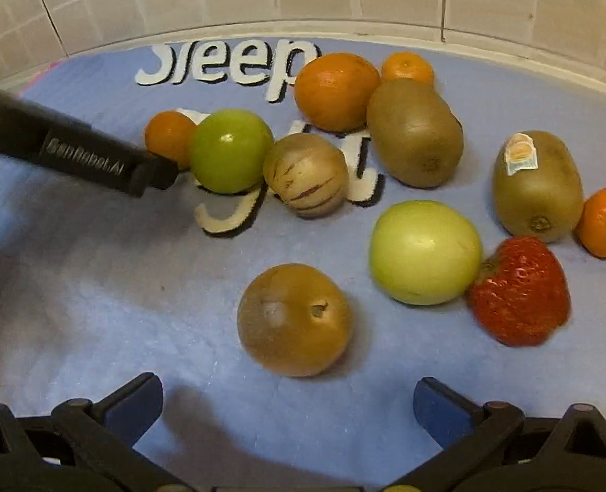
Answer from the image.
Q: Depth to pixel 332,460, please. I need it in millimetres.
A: The estimated depth of pixel 332,460 from the camera is 130 mm.
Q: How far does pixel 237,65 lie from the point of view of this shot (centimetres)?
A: The distance between the lens and pixel 237,65 is 31.4 cm.
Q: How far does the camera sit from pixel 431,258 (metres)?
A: From the lens, pixel 431,258 is about 0.147 m away.
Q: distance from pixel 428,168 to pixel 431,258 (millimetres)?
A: The distance of pixel 428,168 from pixel 431,258 is about 72 mm.
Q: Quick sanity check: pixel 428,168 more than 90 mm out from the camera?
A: Yes
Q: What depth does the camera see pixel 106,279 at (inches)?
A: Pixel 106,279 has a depth from the camera of 7.7 in.
